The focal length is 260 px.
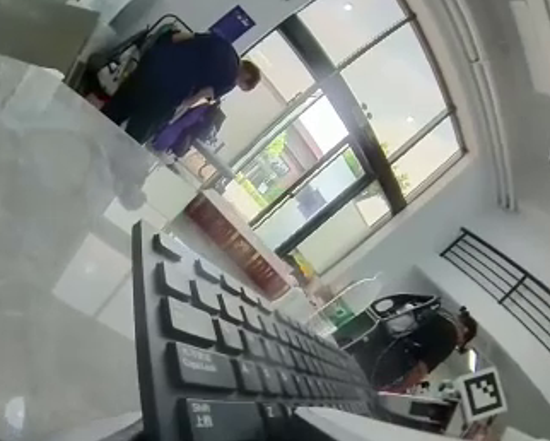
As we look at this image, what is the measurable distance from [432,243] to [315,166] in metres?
2.39

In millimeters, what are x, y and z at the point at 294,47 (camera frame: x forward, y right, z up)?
(3155, 300, 2205)

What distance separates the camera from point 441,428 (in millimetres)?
263

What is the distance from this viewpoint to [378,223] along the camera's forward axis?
14.015 feet

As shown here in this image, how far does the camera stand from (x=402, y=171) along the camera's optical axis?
4.07 meters

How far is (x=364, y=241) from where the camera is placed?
4115 mm

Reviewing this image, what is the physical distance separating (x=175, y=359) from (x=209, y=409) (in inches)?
0.88

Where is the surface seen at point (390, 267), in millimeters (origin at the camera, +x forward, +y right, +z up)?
(4049, 1872, -696)

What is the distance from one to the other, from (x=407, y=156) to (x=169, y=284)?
4.57 metres

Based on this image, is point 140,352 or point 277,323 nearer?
point 140,352

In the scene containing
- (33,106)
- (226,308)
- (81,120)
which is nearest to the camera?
(226,308)

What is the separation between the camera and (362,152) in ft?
12.44

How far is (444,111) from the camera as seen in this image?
154.29 inches

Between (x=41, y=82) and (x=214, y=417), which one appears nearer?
(x=214, y=417)

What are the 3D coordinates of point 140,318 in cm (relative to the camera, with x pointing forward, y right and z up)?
(8.1, -4.9, -3.5)

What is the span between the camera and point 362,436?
0.07m

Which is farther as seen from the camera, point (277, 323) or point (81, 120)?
point (81, 120)

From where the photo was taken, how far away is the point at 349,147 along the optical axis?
3822mm

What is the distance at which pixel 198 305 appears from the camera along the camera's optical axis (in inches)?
3.96

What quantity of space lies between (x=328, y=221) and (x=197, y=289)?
406.6 cm

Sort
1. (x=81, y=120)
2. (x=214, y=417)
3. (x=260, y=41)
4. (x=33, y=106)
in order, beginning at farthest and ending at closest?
(x=260, y=41) → (x=81, y=120) → (x=33, y=106) → (x=214, y=417)

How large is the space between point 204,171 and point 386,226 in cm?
283.5
